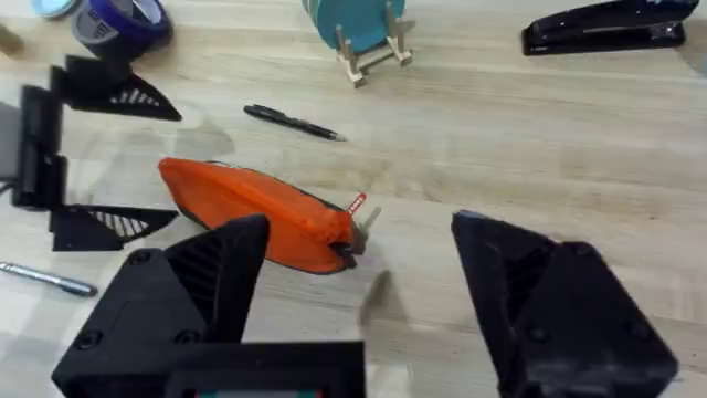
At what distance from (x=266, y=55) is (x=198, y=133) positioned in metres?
0.14

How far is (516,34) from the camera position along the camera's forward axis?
0.52 metres

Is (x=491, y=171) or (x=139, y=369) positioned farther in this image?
(x=491, y=171)

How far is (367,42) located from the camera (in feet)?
1.73

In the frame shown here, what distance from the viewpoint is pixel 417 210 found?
465 millimetres

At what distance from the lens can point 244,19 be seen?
23.37 inches

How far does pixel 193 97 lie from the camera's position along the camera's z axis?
56.1 centimetres

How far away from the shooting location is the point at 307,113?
0.53 meters

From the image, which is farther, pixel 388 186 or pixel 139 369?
pixel 388 186

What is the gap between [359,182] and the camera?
1.593 ft

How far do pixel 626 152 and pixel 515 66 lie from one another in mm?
163

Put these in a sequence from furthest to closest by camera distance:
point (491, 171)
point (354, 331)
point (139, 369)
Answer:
point (491, 171) → point (354, 331) → point (139, 369)

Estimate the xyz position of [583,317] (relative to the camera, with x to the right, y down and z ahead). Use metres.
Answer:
(0.063, 0.035, 0.113)

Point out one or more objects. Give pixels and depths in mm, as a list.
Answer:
- tape roll (123,23): 538 mm
- black stapler (602,28): 469 mm

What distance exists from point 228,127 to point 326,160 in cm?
14.6

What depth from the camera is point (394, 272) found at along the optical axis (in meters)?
0.45

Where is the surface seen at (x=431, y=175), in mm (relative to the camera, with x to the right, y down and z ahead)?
(86, -21, 476)

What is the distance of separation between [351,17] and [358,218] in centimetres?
24.2
